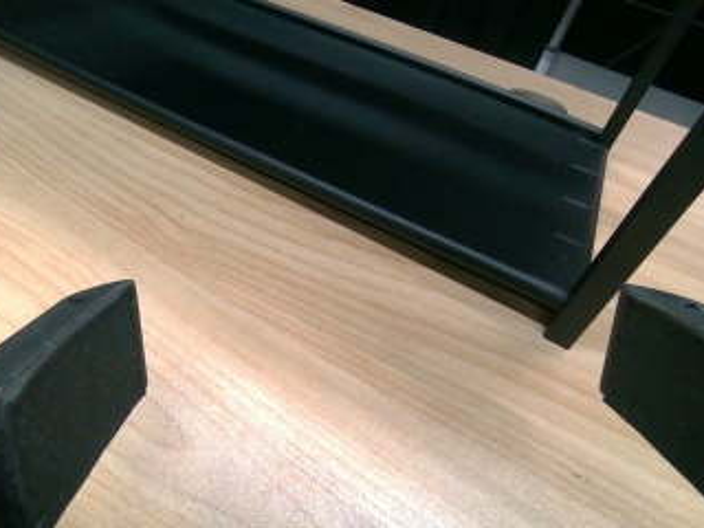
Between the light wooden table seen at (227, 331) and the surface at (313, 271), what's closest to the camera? light wooden table seen at (227, 331)
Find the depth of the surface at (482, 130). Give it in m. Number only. 0.197
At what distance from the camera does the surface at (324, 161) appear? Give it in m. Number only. 0.152
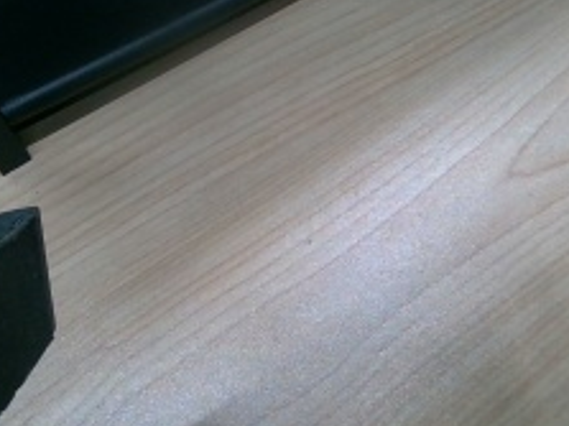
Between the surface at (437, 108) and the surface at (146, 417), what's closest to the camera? surface at (146, 417)
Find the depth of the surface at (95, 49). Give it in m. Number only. 0.150
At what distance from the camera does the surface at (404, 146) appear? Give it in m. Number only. 0.137
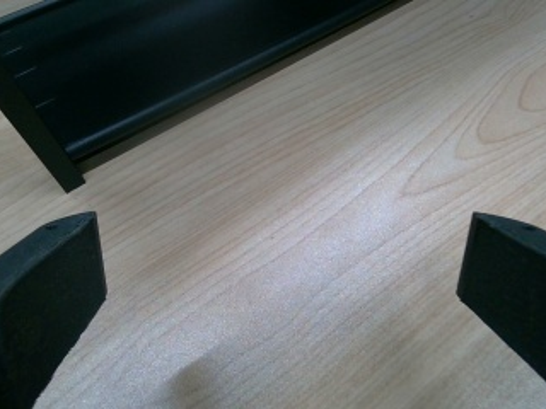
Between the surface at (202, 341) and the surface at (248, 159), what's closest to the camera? surface at (202, 341)
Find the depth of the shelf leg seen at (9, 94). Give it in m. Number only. 0.108
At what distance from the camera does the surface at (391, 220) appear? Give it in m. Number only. 0.128
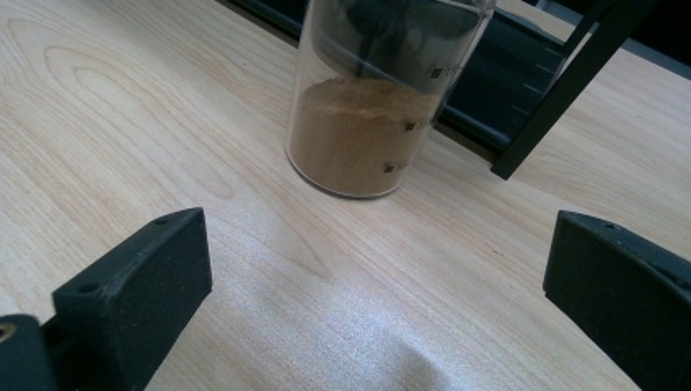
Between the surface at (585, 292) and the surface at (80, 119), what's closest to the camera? surface at (585, 292)
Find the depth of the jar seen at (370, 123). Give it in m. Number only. 0.087
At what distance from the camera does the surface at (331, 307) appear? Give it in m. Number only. 0.085
